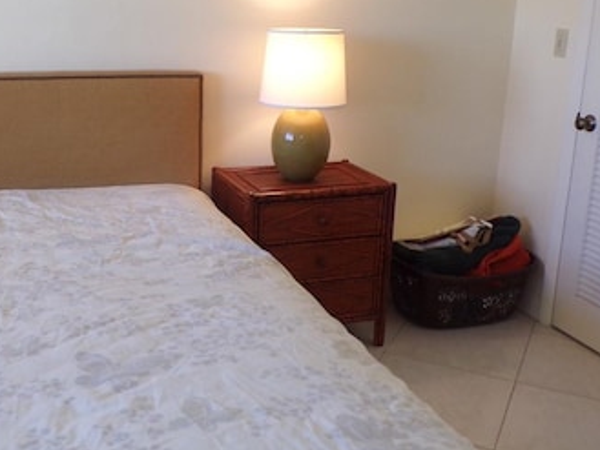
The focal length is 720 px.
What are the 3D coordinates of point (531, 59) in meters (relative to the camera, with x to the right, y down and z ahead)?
(0.98, -0.71, 3.14)

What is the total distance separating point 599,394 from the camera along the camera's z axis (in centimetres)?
272

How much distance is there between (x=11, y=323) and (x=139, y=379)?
39 cm

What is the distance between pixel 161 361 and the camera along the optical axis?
1405mm

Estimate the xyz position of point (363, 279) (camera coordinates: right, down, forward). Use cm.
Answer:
(24, 21, 284)

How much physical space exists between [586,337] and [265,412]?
7.11ft

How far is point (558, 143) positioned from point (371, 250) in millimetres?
920

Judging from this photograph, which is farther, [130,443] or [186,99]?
[186,99]

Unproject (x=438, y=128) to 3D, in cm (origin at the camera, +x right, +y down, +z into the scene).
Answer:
(61, -43, 324)

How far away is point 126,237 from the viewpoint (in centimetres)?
206

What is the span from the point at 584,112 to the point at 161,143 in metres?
1.63

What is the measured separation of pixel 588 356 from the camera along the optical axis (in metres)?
2.99

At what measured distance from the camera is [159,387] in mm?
1311

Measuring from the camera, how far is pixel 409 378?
275cm

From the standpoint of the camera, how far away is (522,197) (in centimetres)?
330

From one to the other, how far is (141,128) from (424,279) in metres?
1.29

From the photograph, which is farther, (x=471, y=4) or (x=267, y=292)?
(x=471, y=4)

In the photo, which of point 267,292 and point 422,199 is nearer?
point 267,292

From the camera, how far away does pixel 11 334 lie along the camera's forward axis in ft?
4.86

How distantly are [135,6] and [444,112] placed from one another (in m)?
1.42

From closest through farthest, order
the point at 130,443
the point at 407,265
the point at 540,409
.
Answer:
the point at 130,443, the point at 540,409, the point at 407,265

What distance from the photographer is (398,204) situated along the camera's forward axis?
331 cm

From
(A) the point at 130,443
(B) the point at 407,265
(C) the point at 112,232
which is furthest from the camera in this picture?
(B) the point at 407,265
